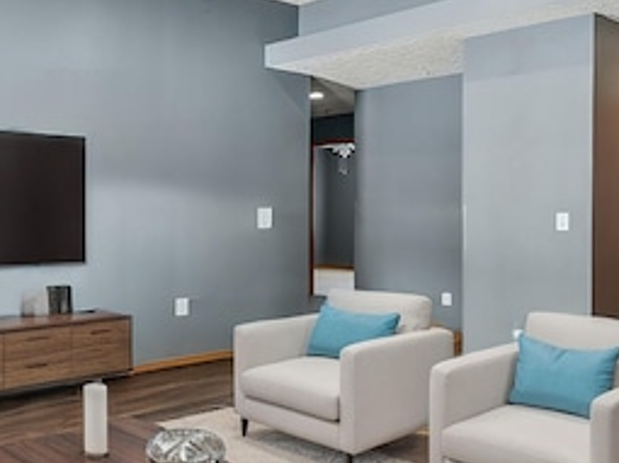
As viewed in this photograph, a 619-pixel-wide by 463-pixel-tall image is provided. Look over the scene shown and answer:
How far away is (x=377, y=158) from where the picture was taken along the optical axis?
7412 mm

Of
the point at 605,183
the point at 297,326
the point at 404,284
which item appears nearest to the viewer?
the point at 297,326

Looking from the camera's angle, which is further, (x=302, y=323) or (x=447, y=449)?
(x=302, y=323)

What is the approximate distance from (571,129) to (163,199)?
9.15ft

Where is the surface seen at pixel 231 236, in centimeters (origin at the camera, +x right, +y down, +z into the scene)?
(-66, 4, 618)

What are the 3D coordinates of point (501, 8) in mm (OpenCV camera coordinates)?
(1111, -1346, 4847)

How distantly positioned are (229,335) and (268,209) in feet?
3.66

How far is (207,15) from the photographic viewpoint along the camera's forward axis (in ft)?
19.5

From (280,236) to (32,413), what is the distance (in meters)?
2.83

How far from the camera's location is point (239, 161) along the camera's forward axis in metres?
6.23

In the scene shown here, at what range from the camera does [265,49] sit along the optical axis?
6.39 metres

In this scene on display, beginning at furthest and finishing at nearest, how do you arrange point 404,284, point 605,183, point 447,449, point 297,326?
point 404,284 → point 605,183 → point 297,326 → point 447,449

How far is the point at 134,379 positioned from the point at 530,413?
293 centimetres

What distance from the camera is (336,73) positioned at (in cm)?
662

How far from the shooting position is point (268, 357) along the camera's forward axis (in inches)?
160

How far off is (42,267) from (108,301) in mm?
583

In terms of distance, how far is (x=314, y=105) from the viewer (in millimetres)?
10329

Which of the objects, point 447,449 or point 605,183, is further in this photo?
point 605,183

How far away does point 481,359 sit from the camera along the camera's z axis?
3318 millimetres

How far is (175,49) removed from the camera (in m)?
5.73

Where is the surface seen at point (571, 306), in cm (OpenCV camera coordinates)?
(156, 46, 506)

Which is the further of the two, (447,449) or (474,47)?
(474,47)

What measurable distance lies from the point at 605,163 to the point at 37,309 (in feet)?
12.1
